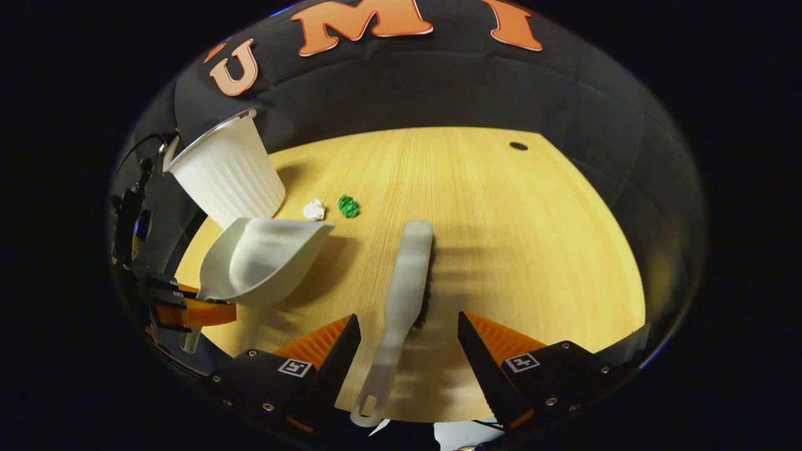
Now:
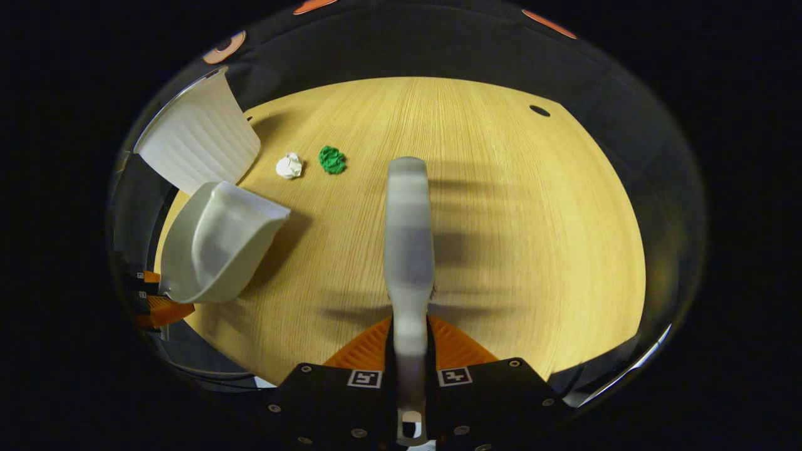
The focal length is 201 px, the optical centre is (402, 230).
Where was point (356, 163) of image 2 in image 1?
[367, 209]
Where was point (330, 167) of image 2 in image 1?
[347, 212]
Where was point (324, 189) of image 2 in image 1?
[343, 229]
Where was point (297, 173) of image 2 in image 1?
[321, 216]
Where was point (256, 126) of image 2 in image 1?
[279, 172]
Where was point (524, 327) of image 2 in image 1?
[513, 327]
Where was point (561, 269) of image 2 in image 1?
[542, 277]
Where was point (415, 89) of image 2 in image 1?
[412, 142]
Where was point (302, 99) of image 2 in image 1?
[317, 150]
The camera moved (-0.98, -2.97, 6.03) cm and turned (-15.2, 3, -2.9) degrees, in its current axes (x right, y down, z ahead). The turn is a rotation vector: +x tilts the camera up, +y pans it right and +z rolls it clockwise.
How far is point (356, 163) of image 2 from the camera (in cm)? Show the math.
In image 1: (367, 209)
Lens distortion: too large to triangulate
Depth by eye ≈ 24.2 cm
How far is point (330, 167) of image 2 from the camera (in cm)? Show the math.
In image 1: (347, 212)
Lens distortion: too large to triangulate
Depth by eye ≈ 22.9 cm
